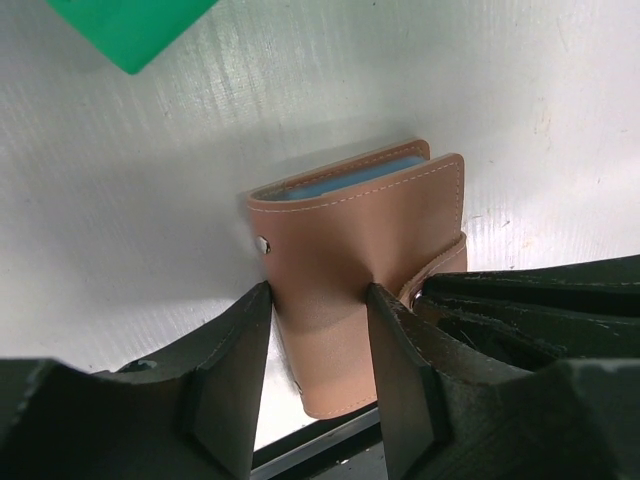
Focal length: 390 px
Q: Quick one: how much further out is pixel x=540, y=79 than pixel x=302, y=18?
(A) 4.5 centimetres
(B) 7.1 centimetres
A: (A)
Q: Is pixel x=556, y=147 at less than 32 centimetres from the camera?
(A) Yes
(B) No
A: (A)
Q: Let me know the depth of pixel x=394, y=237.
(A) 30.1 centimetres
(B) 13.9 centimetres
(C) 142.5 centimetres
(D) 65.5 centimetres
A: (B)
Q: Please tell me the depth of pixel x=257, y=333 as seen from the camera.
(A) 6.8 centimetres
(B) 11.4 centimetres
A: (B)
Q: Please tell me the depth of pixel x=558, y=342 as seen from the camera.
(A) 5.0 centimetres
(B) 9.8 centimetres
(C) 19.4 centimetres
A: (B)
